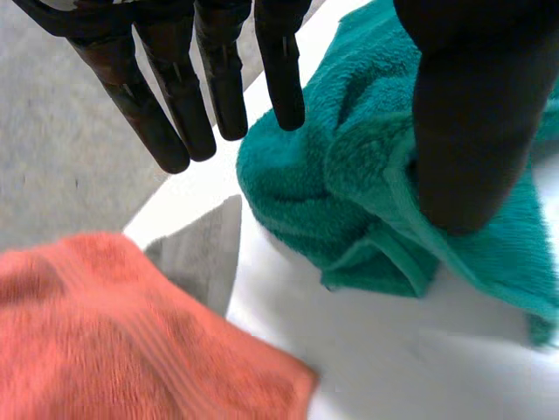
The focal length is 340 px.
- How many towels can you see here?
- There are two towels.
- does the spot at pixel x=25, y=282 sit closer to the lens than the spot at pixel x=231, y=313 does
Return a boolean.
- true
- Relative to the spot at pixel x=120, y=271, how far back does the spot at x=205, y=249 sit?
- 63mm
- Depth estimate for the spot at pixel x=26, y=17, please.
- 434mm
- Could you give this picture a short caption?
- A black robotic hand reaches over a teal towel, with a coral towel lying nearby on a white surface.
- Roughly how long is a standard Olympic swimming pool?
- An Olympic swimming pool is 50 metres long.
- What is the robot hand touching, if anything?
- It seems to be touching the teal towel.
